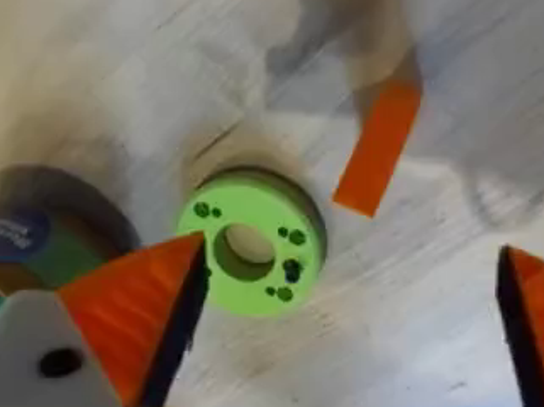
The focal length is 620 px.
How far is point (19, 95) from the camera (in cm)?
36.2
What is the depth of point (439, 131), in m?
0.327
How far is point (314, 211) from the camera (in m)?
0.356
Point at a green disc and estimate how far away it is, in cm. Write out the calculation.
Pixel: (248, 197)
Edge pixels: (226, 172), (287, 308)
Apparent size = √((287 − 226)² + (308 − 172)²) = 149 px
Physical size ≈ 8.9 cm
Depth = focal length × physical size / apparent size = 620 × 8.9 / 149 = 37.0 cm
